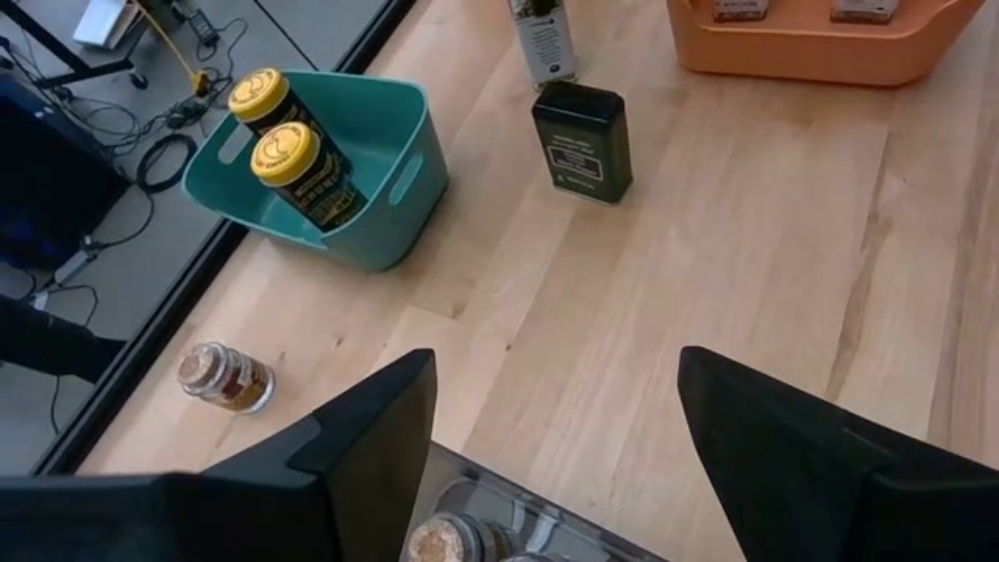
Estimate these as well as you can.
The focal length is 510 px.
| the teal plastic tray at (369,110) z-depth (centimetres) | 44.0 |
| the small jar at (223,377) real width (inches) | 1.5 |
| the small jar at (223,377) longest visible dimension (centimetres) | 6.5 |
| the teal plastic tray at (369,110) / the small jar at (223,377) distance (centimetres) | 24.7 |
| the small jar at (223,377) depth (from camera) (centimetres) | 35.4 |
